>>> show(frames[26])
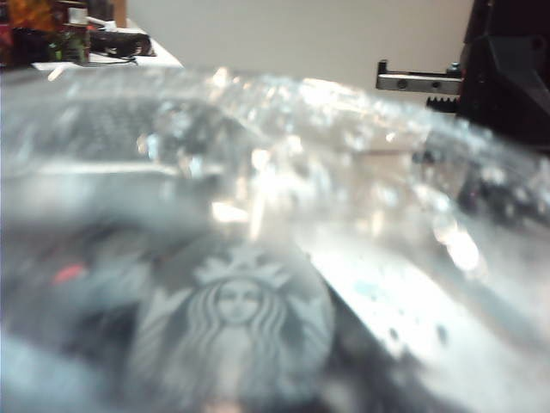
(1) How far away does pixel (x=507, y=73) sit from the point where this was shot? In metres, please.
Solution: 0.21 m
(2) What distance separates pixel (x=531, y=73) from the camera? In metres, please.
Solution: 0.21 m
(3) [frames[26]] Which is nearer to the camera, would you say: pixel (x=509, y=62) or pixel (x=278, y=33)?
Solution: pixel (x=509, y=62)
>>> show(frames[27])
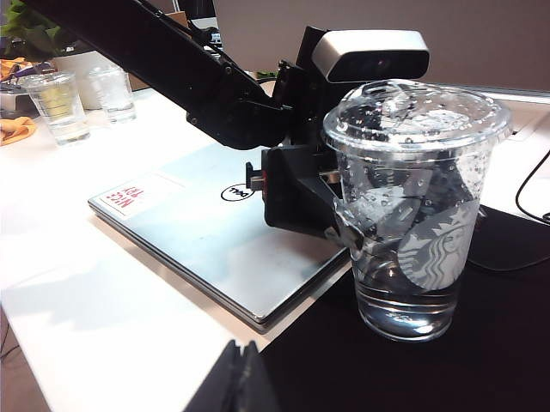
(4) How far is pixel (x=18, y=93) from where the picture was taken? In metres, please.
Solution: 0.94 m
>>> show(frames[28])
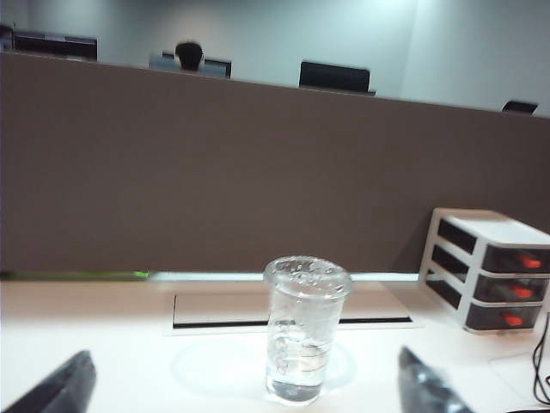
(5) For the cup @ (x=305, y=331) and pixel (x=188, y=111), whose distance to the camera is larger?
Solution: pixel (x=188, y=111)
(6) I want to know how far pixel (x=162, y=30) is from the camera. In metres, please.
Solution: 3.71 m
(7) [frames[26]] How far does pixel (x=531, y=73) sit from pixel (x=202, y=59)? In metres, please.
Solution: 1.85 m
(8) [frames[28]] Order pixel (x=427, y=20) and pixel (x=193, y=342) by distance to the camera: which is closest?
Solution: pixel (x=193, y=342)
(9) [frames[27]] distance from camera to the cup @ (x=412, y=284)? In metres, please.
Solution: 0.23 m
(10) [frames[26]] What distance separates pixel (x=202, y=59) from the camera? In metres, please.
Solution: 1.86 m
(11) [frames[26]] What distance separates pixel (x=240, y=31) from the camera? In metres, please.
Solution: 1.81 m
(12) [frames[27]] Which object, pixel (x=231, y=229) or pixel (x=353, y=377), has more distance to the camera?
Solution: pixel (x=231, y=229)
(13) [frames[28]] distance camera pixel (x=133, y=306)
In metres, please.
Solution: 0.59 m
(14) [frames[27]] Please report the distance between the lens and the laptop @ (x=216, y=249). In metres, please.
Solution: 0.36 m
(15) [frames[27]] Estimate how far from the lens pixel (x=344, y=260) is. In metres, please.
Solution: 0.34 m
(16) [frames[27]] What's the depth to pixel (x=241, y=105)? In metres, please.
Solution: 0.33 m
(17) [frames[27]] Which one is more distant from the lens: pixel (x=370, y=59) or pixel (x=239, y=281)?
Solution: pixel (x=239, y=281)
